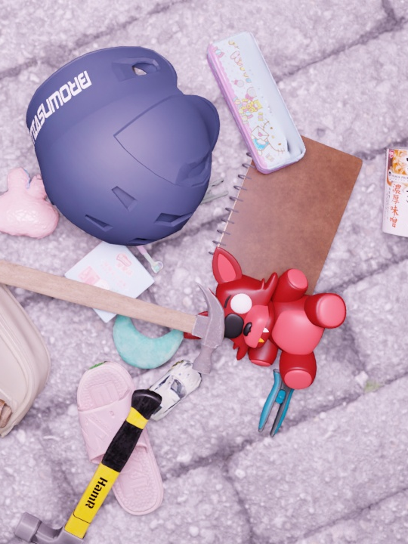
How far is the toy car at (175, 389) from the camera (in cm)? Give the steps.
Edge pixels: (151, 417), (200, 374)
Physical size: about 9.9 cm
Apparent size = sqrt((200 - 151)^2 + (417 - 374)^2) = 65 px
Focal length: about 690 px
Distance = focal length * physical size / apparent size = 690 * 9.9 / 65 = 105.1 cm
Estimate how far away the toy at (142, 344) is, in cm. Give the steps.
Edge pixels: (112, 329), (179, 347)
Physical size: about 10.3 cm
Apparent size = sqrt((179 - 112)^2 + (347 - 329)^2) = 69 px
Distance = focal length * physical size / apparent size = 690 * 10.3 / 69 = 103.0 cm
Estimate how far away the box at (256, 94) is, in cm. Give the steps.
Edge pixels: (226, 38), (286, 166)
Physical size: about 20.7 cm
Apparent size = sqrt((286 - 226)^2 + (166 - 38)^2) = 141 px
Distance = focal length * physical size / apparent size = 690 * 20.7 / 141 = 101.3 cm
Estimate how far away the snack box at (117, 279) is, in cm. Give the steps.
Edge pixels: (95, 312), (146, 269)
Physical size: about 9.8 cm
Apparent size = sqrt((146 - 95)^2 + (312 - 269)^2) = 67 px
Distance = focal length * physical size / apparent size = 690 * 9.8 / 67 = 100.9 cm
